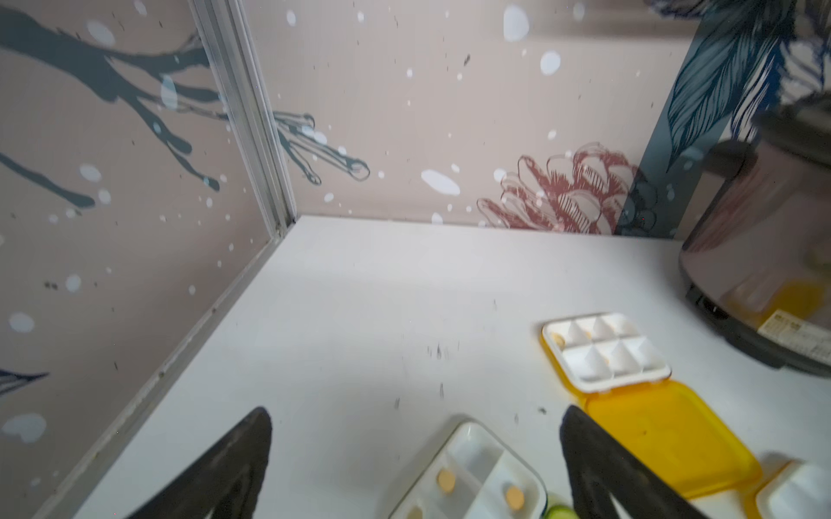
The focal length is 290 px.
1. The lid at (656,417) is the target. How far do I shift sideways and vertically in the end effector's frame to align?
196 mm right / 128 mm down.
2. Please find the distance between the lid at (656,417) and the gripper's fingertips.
About 251 mm.
